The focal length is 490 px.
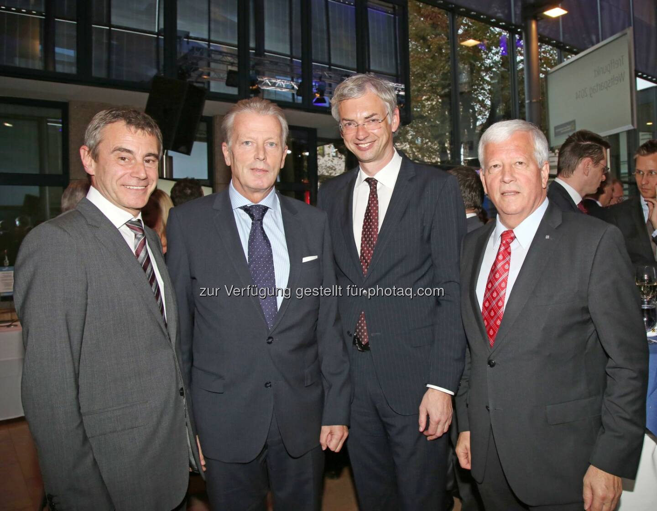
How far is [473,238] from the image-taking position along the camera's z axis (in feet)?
6.31

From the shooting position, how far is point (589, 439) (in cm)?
153

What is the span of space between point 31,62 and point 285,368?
674cm

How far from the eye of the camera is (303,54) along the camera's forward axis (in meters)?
8.64

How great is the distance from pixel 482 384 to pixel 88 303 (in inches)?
50.3

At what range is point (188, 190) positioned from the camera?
438cm

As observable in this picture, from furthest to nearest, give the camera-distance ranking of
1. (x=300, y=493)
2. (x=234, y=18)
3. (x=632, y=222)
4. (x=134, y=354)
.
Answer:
(x=234, y=18) → (x=632, y=222) → (x=300, y=493) → (x=134, y=354)

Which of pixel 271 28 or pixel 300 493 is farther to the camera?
pixel 271 28

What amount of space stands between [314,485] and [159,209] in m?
2.53

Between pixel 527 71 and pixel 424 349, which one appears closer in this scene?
pixel 424 349

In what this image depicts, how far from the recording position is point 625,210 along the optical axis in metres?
3.81

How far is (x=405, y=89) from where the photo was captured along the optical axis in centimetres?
969

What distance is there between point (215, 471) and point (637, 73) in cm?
1488

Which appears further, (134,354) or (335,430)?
(335,430)

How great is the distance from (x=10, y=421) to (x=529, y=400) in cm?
452

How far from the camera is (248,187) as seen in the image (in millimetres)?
1865

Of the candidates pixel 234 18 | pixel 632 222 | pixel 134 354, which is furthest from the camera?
pixel 234 18

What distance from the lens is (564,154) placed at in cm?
402

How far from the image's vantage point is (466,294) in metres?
1.81

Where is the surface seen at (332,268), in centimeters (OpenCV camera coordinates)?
(2, 5, 197)

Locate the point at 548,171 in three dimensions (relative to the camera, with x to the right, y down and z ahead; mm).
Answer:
(794, -303, 1777)

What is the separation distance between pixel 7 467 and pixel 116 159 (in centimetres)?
301

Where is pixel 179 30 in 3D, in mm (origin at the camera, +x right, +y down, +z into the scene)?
(-2285, -3464, 7562)
